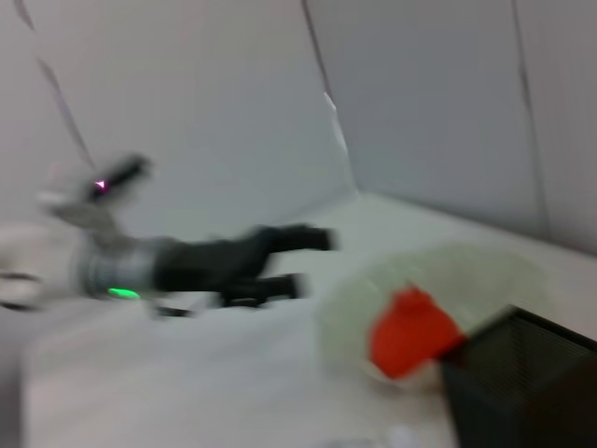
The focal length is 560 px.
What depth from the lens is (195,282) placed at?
1.652ft

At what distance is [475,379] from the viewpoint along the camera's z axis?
35.6 centimetres

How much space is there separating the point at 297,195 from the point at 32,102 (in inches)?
17.26

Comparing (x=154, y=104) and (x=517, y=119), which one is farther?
(x=154, y=104)

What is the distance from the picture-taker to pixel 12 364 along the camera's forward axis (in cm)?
84.3

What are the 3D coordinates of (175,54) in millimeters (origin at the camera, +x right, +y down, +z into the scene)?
(-195, -258, 858)

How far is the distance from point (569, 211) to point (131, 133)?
2.004 ft

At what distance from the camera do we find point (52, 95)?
796 millimetres

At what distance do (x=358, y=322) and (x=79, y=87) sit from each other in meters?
0.529

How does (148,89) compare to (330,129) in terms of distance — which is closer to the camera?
(148,89)

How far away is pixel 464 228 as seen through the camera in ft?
2.688

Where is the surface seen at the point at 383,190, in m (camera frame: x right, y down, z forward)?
(0.139, -0.061, 0.991)

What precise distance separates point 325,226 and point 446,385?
64.3 centimetres

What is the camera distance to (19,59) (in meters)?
0.767

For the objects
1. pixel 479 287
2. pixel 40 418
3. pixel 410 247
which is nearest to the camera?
pixel 479 287

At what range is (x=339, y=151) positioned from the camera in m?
1.022

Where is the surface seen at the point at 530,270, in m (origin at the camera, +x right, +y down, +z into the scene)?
(0.223, 0.044, 0.563)

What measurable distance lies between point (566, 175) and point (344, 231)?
403 millimetres

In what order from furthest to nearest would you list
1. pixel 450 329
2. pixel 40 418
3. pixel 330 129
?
pixel 330 129 > pixel 40 418 > pixel 450 329

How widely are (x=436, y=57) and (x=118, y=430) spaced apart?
0.583m

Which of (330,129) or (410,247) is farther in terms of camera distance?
(330,129)

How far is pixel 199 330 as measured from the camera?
78.2cm

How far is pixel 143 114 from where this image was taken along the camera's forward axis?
0.856 metres
